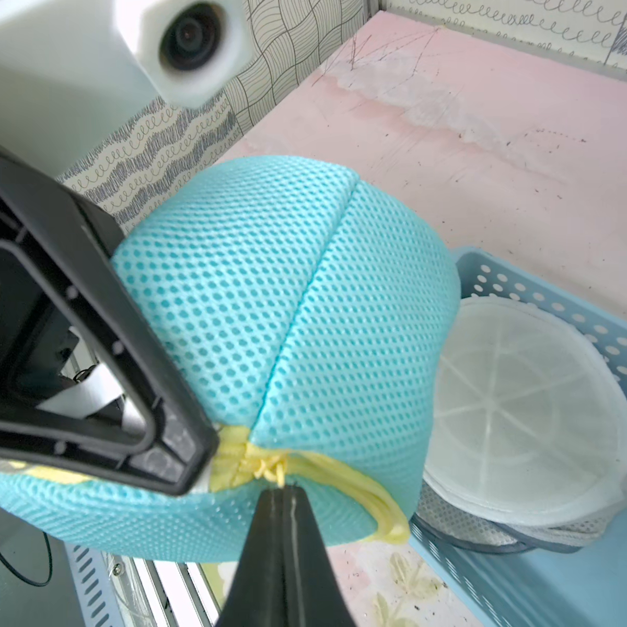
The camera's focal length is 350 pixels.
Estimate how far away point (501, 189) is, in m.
0.42
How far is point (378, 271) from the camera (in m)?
0.12
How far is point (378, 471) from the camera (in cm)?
10.6
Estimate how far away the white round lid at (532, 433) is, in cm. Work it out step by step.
True span: about 15.3 cm
Edge pixels: (521, 524), (547, 313)
Apparent span = sqrt((547 - 521)^2 + (524 - 313)^2) = 213 px
Depth = focal length * true span / apparent span = 350 * 15.3 / 213 = 25.1 cm
